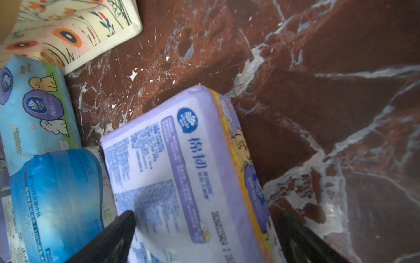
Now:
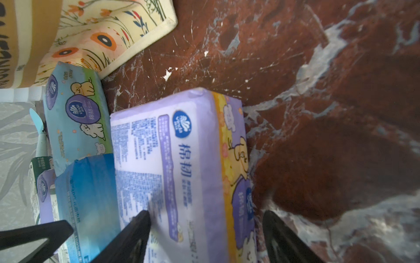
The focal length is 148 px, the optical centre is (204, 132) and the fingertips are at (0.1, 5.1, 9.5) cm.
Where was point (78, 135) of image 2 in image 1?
[38, 132]
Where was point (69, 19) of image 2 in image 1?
[29, 14]
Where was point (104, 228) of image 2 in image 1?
[68, 220]
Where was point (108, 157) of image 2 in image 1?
[73, 152]
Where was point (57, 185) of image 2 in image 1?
[12, 184]
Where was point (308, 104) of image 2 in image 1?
[242, 103]
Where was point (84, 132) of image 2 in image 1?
[44, 129]
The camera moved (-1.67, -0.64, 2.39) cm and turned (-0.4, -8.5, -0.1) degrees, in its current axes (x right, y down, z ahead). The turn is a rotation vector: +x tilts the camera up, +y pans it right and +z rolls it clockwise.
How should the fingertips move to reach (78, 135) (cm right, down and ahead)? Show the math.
In image 1: (38, 132)
Lens distortion: small
Without the rotation = (38, 132) rotated by (0.4, 8.5, 0.1) degrees = (81, 131)
Disparity in y = 131 − 135 = -4 px, too small to triangulate
Estimated depth ≈ 19.1 cm
Right of the camera = (x − centre x) × depth ÷ focal length = (78 − 204) × 19.1 ÷ 148 = -16.3 cm
Down from the camera = (y − centre y) × depth ÷ focal length = (135 − 132) × 19.1 ÷ 148 = 0.4 cm
Offset = (right, down, depth) − fingertips = (-16.3, 0.4, 19.1) − (0.1, 5.1, 9.5) = (-16.4, -4.7, 9.6) cm
Would closing now pinch that exact spot? no
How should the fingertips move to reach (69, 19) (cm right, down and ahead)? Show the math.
In image 1: (29, 14)
Lens distortion: small
Without the rotation = (29, 14) rotated by (0.4, 8.5, 0.1) degrees = (74, 29)
Disparity in y = 29 − 19 = 10 px
Pixels from centre = 29 − 132 = -103 px
Depth = (focal length × move down − pixels from centre × move ahead) ÷ disparity = (148 × (-0.64) − (-103) × 2.39) ÷ 10 = (-94.72 − (-246.17)) ÷ 10 = 151.45 ÷ 10 = 15.1 cm
Right of the camera ≈ -13.9 cm
Down from the camera ≈ -10.8 cm
Offset = (right, down, depth) − fingertips = (-13.9, -10.8, 15.1) − (0.1, 5.1, 9.5) = (-14.0, -15.9, 5.6) cm
Would closing now pinch that exact spot? no
